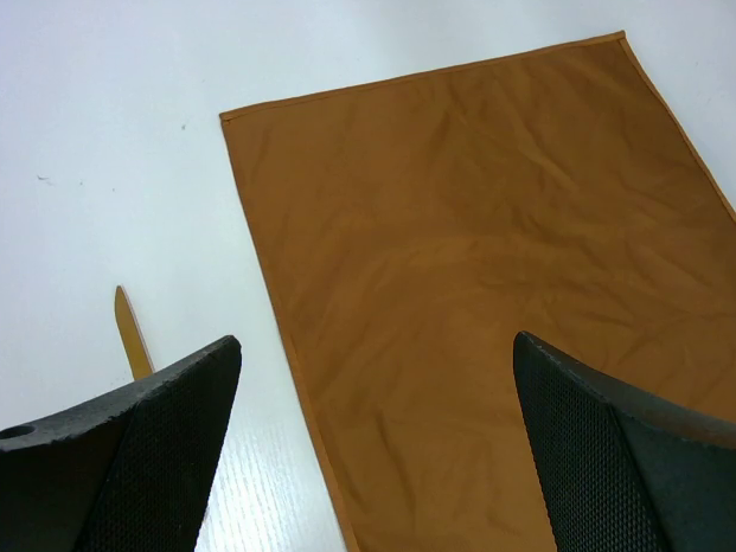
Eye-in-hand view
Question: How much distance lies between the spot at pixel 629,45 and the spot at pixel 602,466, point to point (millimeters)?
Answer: 612mm

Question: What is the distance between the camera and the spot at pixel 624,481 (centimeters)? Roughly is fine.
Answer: 8cm

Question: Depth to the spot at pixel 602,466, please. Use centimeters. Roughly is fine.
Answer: 9cm

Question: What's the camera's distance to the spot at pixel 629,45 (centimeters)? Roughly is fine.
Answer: 54cm

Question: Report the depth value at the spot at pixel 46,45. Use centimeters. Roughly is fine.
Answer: 46cm

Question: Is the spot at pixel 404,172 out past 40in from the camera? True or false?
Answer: false

